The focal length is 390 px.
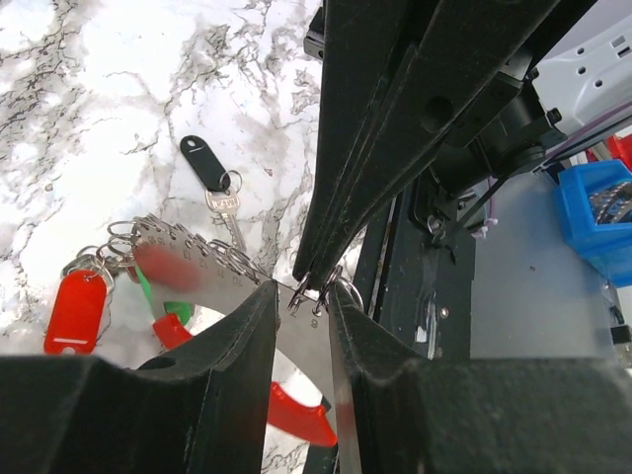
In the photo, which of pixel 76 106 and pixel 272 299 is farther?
pixel 76 106

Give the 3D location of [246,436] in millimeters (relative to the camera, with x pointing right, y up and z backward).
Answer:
(-17, -45, -88)

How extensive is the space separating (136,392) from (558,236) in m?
0.774

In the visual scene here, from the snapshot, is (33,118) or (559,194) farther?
(559,194)

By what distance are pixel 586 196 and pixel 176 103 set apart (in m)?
0.691

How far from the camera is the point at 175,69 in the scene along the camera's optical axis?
30.0 cm

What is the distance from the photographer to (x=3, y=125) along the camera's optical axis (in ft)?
0.693

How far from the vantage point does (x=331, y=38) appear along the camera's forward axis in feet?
0.317

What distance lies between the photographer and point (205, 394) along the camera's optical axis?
0.191 ft

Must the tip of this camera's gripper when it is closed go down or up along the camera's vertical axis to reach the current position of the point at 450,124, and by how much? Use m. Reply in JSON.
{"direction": "up", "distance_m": 0.051}

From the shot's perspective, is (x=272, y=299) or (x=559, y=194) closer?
(x=272, y=299)

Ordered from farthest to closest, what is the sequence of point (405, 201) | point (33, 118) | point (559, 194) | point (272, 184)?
point (559, 194) > point (405, 201) > point (272, 184) > point (33, 118)

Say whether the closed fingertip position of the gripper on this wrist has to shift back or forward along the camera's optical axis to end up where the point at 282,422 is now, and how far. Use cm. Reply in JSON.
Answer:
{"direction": "forward", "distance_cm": 3.3}

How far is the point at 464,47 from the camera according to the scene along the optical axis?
0.086 metres

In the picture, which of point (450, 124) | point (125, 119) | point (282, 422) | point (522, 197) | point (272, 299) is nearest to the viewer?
point (450, 124)

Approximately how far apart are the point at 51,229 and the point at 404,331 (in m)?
0.279

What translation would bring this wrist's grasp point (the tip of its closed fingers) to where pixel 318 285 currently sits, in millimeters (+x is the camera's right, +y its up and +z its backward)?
(6, 2, 4)

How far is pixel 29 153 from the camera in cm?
21.4

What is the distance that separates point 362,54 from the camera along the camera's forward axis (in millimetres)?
97

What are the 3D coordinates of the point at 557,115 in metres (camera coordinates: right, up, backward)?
(0.218, 0.116, -0.349)

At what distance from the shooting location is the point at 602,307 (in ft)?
2.257

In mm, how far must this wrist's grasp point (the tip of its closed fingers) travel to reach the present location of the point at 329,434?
74

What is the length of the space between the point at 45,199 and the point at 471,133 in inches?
8.62

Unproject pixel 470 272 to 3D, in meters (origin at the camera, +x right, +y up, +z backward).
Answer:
(0.178, -0.035, -0.452)

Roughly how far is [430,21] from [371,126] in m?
0.030

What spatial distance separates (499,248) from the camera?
0.519m

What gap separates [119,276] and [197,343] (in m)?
0.158
